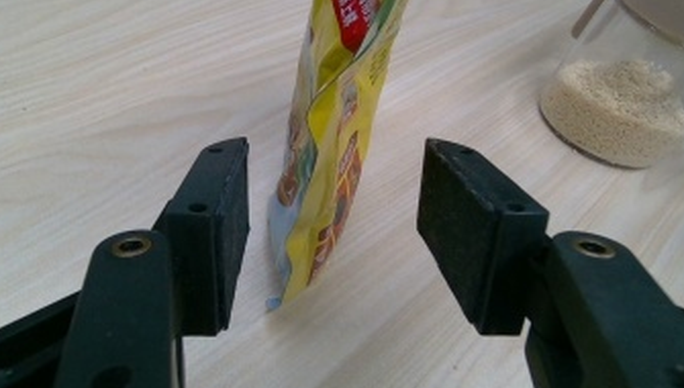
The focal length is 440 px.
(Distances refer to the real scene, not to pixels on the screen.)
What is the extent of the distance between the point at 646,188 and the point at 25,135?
328 mm

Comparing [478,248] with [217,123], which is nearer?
[478,248]

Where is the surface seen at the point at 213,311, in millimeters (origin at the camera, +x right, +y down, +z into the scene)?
(-24, 22, 82)

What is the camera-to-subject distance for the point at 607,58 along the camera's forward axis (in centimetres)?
24.5

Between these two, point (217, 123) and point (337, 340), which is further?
point (217, 123)

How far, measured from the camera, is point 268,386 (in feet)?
0.504

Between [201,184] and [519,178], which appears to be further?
[519,178]

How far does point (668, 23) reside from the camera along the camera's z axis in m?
0.215

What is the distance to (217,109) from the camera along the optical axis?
0.759 ft

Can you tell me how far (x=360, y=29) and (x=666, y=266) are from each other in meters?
0.223

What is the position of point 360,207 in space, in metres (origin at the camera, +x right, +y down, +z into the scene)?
(0.008, 0.006, 0.211)

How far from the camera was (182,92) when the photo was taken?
234 mm

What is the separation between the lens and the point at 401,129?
0.827 feet

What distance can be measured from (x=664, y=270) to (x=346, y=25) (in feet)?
0.723

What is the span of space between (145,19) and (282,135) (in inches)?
5.11

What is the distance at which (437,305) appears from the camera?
18.8cm

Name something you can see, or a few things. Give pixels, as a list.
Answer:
- pouch (344, 105)

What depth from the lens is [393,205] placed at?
0.710ft
